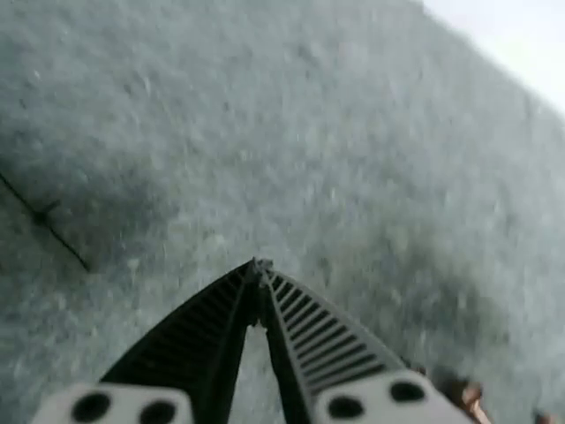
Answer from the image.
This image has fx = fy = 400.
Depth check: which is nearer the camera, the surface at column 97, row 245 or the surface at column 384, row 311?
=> the surface at column 97, row 245
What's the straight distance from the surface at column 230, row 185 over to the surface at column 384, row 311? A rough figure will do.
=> 0.11 meters
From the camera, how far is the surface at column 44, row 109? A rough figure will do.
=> 0.21 meters
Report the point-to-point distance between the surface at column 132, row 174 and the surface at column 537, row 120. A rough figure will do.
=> 0.37 meters
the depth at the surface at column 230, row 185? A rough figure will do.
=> 0.23 meters
